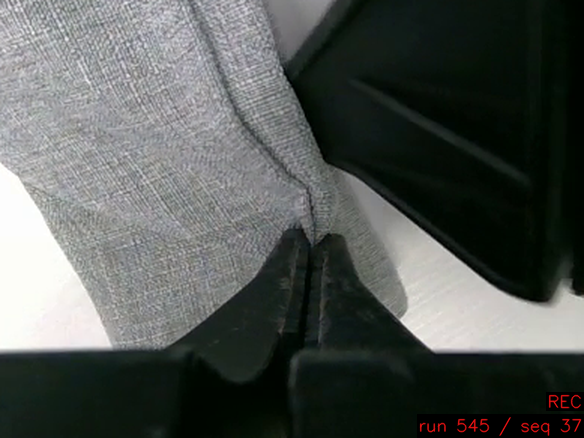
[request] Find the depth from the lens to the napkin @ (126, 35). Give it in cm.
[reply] 13.2 cm.
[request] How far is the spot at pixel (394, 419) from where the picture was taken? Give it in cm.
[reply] 3.2 cm.
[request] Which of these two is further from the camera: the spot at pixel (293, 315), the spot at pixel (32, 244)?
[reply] The spot at pixel (32, 244).
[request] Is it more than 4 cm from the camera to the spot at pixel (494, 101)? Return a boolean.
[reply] True
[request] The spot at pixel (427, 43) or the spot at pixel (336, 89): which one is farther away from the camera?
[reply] The spot at pixel (336, 89).
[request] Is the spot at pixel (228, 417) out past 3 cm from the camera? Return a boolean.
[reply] True
